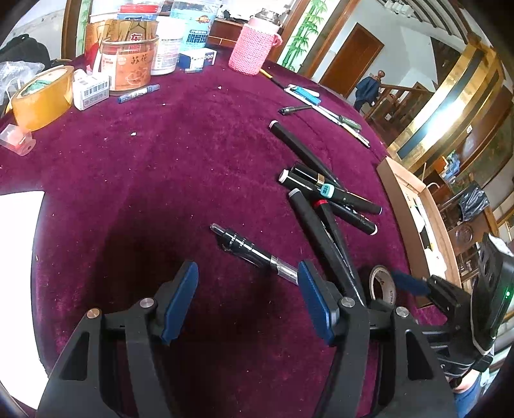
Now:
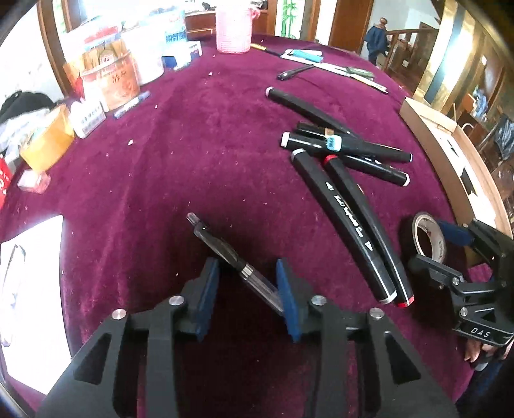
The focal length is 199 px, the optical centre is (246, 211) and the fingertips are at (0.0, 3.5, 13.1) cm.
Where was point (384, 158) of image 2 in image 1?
[359, 208]
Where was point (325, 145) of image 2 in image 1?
[318, 190]
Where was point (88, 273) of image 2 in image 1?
[71, 267]
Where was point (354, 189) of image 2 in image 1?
[335, 233]
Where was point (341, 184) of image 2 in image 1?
[328, 228]
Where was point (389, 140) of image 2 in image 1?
[364, 191]
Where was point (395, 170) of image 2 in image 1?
[367, 220]
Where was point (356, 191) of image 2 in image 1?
[337, 234]
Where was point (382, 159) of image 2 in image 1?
[358, 209]
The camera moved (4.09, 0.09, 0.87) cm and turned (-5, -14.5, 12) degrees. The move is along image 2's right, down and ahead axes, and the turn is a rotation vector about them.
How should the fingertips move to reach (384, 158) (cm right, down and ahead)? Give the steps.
Same point in image 1: (359, 208)
Lens distortion: too large to triangulate
Depth by eye ≈ 16.8 cm
Right of the camera ≈ 14.5 cm
Down from the camera ≈ -5.6 cm
From the fingertips = (right, down, depth) − fingertips = (14.5, -5.6, 16.8) − (0.0, 3.5, 13.1) = (14.5, -9.1, 3.7) cm
Would the fingertips close on that exact spot? no
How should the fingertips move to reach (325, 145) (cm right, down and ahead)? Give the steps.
Same point in image 1: (318, 190)
Lens distortion: too large to triangulate
Depth by eye ≈ 16.6 cm
Right of the camera ≈ 7.3 cm
Down from the camera ≈ -6.0 cm
From the fingertips = (right, down, depth) − fingertips = (7.3, -6.0, 16.6) − (0.0, 3.5, 13.1) = (7.3, -9.5, 3.5) cm
Would the fingertips close on that exact spot? no
